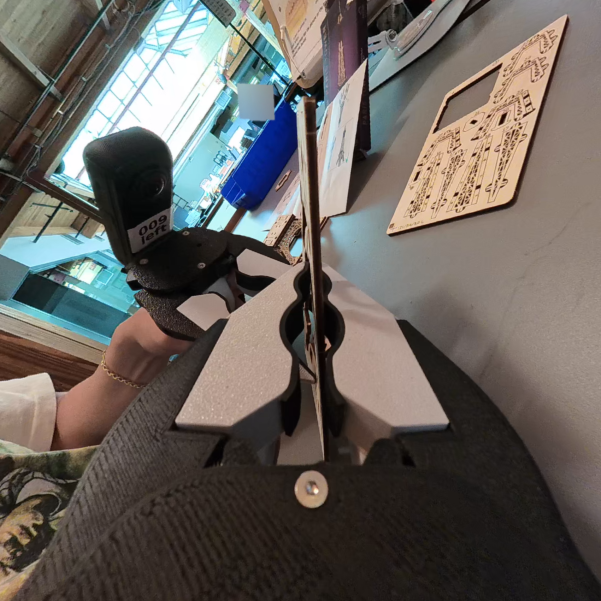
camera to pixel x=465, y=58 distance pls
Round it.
27 cm
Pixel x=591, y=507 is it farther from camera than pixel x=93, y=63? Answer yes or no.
No
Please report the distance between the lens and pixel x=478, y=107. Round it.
21 cm
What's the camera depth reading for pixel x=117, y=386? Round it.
29 cm
